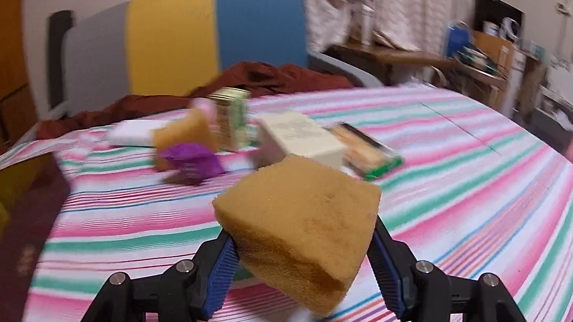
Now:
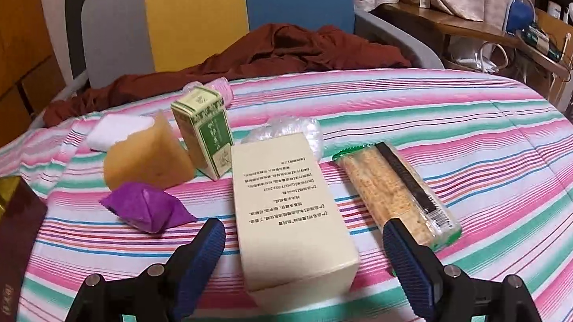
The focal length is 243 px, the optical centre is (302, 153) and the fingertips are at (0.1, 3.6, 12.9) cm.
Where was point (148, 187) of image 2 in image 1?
[199, 145]
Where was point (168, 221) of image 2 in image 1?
[209, 171]
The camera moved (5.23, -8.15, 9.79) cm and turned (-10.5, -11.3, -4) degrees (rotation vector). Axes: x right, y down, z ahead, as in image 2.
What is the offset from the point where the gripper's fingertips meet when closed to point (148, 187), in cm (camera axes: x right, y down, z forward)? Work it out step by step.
In image 1: (199, 145)
Lens distortion: too large to triangulate
Depth ≈ 14.5 cm
Right of the camera ≈ -10.9 cm
Down from the camera ≈ 2.4 cm
Offset = (right, down, depth) - fingertips = (-10.9, 2.4, 14.5) - (0.1, 3.6, 12.9) = (-11.0, -1.2, 1.6) cm
Between the fingers? no
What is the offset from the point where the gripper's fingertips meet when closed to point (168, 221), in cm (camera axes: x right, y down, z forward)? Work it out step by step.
In image 1: (209, 171)
Lens distortion: too large to triangulate
Depth ≈ 15.5 cm
Right of the camera ≈ -9.9 cm
Down from the camera ≈ 5.1 cm
Offset = (right, down, depth) - fingertips = (-9.9, 5.1, 15.5) - (0.1, 3.6, 12.9) = (-10.0, 1.5, 2.6) cm
Between the fingers? no
